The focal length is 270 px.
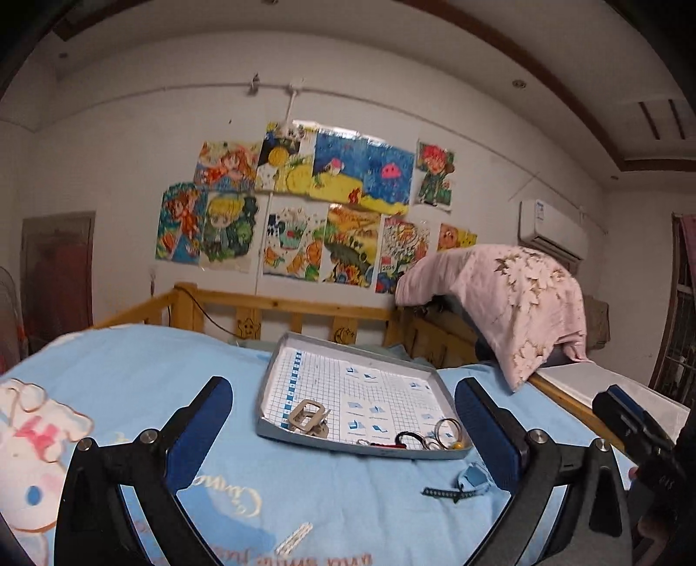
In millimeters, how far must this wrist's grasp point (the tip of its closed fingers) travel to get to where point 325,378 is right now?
373

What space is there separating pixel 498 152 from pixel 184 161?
5.930 feet

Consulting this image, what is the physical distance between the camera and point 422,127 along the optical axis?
1189 mm

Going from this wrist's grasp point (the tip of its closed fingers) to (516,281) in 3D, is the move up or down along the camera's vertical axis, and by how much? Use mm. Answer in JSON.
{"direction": "up", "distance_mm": 96}

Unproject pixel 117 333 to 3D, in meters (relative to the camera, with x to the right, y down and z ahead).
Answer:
(-0.421, 0.056, 0.363)

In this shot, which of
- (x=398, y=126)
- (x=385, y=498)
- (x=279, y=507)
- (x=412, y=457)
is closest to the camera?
(x=279, y=507)

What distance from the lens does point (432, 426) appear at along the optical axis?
44.3 cm

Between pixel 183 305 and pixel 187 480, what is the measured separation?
3.875 ft

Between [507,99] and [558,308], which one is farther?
[507,99]

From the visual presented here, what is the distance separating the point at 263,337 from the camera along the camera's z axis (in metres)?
1.221

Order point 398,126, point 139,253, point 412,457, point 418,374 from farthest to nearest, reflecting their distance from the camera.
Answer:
point 398,126
point 139,253
point 418,374
point 412,457

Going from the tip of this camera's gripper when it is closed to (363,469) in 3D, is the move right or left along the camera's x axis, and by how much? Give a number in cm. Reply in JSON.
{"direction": "right", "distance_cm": 2.8}

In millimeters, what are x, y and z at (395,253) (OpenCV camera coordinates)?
(252, -249, 1300)

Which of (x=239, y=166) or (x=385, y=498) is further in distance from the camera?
(x=239, y=166)

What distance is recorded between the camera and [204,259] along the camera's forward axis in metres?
1.116

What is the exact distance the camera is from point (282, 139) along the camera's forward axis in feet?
3.525

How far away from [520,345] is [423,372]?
257mm

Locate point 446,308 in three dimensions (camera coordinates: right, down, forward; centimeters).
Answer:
(41.4, 2.1, 102.9)

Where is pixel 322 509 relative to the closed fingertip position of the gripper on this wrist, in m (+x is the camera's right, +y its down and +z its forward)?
(-0.025, 0.206, 0.116)

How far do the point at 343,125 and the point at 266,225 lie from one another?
630 millimetres

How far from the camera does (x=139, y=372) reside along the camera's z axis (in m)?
0.312

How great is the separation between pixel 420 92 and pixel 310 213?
0.997 m

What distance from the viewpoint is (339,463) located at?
326mm

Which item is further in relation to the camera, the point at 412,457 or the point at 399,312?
the point at 399,312

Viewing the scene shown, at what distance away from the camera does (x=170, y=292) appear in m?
0.952

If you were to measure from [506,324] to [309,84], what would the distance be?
1383mm

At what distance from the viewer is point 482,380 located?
58.5cm
